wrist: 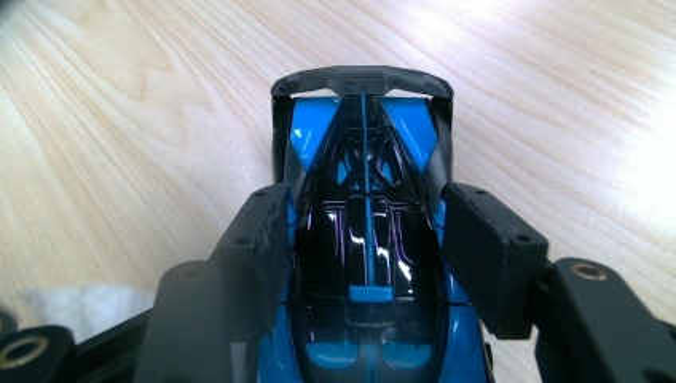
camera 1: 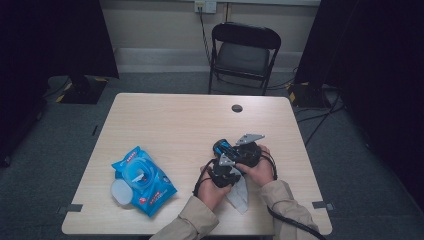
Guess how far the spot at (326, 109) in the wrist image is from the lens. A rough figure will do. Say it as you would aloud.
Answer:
Five inches
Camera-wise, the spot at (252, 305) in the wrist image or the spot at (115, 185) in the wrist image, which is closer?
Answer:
The spot at (252, 305) in the wrist image
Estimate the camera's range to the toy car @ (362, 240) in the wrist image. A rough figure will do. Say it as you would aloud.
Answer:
Three inches
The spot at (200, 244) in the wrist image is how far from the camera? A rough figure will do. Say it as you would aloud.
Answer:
Five inches
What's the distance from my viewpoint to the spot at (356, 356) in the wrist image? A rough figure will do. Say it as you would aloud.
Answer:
Three inches
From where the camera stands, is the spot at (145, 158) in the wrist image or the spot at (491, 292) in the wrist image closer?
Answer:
The spot at (491, 292) in the wrist image
